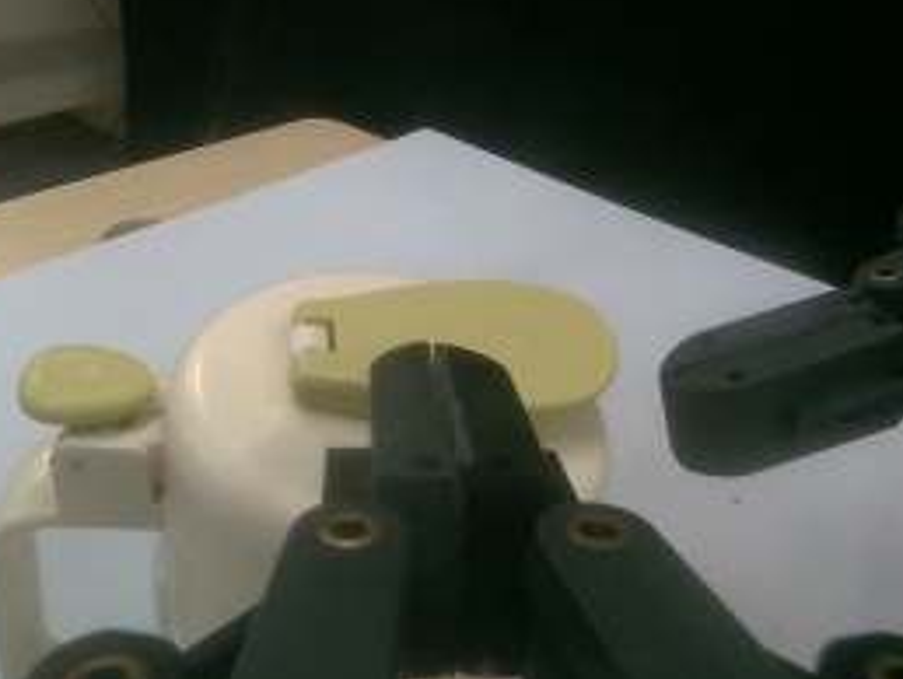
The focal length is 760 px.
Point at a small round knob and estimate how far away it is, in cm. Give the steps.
Pixel: (85, 383)
Opposite edges: (19, 386), (159, 386)
Size in pixels = 159 − 19 = 140 px
Physical size ≈ 2.2 cm
Distance from the camera = focal length × physical size / size in pixels = 760 × 2.2 / 140 = 11.9 cm
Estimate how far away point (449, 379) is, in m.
0.095
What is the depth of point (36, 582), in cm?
15.1
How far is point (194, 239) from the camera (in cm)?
38.7
